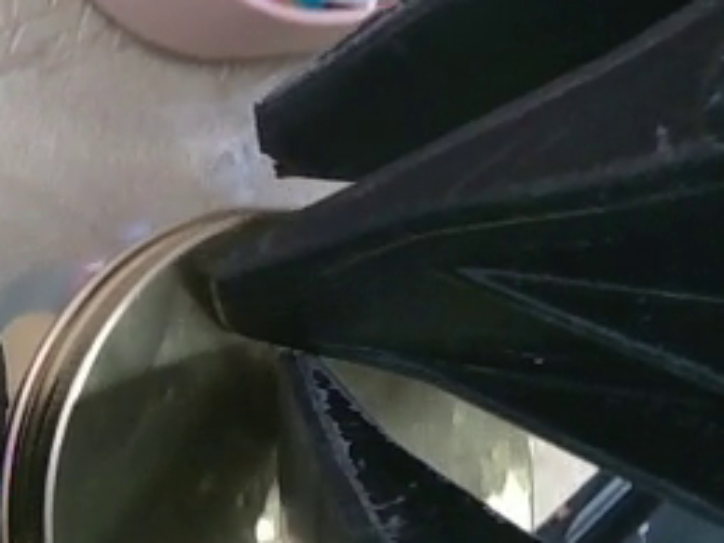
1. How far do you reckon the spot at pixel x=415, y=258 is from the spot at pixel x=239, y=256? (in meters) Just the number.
0.026
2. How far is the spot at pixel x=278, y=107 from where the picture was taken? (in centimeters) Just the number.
15.2
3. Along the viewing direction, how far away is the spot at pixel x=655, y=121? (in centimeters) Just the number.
9.0
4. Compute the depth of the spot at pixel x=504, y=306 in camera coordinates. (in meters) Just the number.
0.122
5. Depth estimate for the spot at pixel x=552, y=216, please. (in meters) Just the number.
0.106
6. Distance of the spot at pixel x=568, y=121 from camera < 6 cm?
Nope
